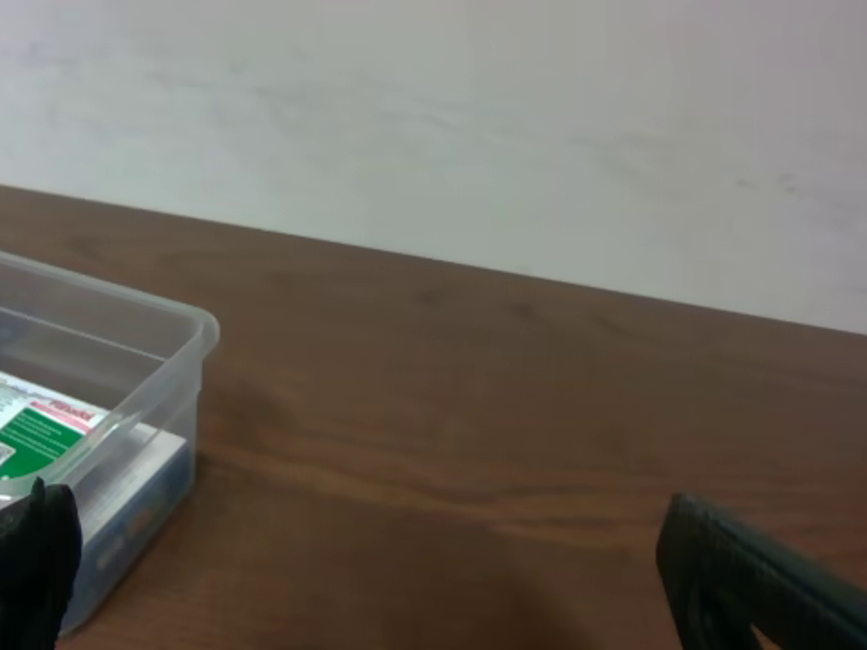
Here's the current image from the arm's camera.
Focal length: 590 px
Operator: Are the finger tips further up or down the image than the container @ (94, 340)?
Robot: down
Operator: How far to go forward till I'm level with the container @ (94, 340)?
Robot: 209 mm
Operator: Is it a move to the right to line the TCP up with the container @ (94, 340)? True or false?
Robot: false
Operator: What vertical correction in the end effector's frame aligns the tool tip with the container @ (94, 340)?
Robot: 68 mm down
